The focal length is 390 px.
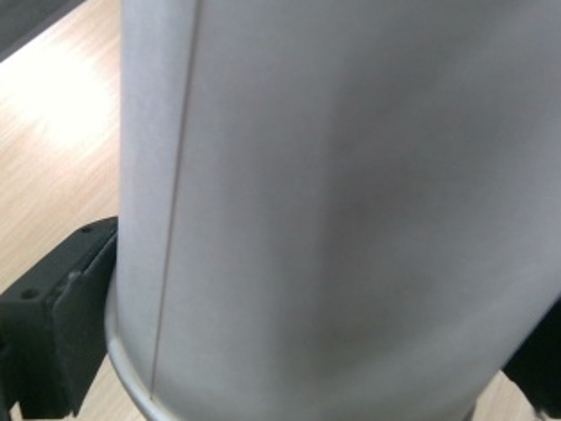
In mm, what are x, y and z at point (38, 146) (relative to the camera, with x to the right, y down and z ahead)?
(-205, -55, 313)

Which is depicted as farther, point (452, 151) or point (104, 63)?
point (104, 63)

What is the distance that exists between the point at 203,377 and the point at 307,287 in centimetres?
2.5

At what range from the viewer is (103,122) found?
323 mm

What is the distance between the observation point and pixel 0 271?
261mm

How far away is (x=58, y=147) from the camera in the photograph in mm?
312

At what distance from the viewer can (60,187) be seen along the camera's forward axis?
29.3cm

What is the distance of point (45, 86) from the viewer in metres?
0.347

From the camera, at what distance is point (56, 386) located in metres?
0.065

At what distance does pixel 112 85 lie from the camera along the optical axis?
13.59 inches

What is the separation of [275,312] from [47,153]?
12.89 inches

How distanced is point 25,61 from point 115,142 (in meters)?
0.156

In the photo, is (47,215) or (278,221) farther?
(47,215)

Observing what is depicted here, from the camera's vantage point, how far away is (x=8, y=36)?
56.31 inches

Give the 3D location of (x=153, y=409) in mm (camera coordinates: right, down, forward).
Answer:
(-23, 36, 68)

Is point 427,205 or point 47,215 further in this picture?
point 47,215

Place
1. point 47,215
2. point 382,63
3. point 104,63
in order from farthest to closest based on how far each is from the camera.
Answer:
point 104,63, point 47,215, point 382,63

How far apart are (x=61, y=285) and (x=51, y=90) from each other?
35.2cm

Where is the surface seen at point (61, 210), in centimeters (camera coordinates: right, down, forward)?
(-16.6, 0.0, 28.3)

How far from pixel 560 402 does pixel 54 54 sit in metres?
0.446

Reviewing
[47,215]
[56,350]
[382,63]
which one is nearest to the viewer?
[382,63]

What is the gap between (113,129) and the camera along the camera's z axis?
0.319m
